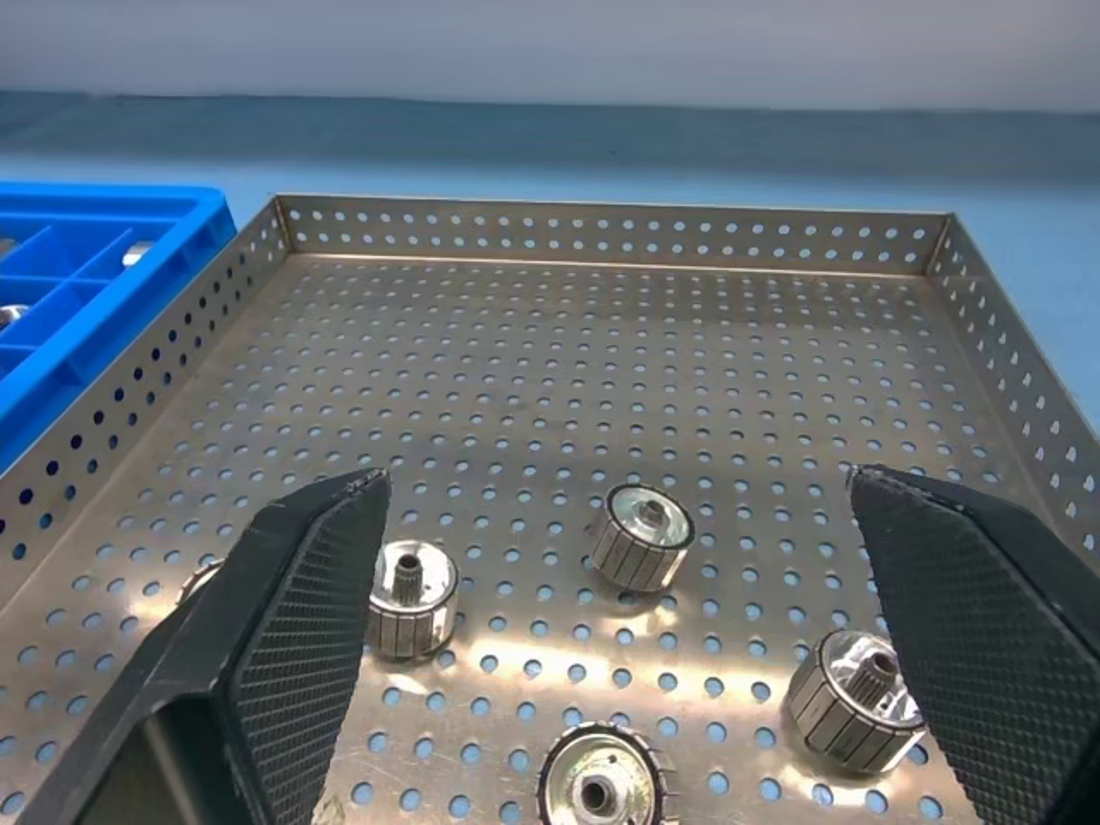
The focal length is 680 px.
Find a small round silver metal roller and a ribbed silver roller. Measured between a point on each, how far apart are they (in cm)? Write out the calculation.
Small round silver metal roller: at (415, 593), depth: about 23.1 cm
Ribbed silver roller: at (853, 712), depth: about 19.4 cm
Difference across the image: about 13.6 cm
Depth difference = 23.1 - 19.4 = 3.7 cm
Distance = sqrt(difference across the image^2 + depth difference^2) = sqrt(13.6^2 + 3.7^2) = 14.1 cm
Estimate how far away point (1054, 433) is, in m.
0.276
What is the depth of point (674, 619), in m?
0.248
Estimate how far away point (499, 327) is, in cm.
38.2
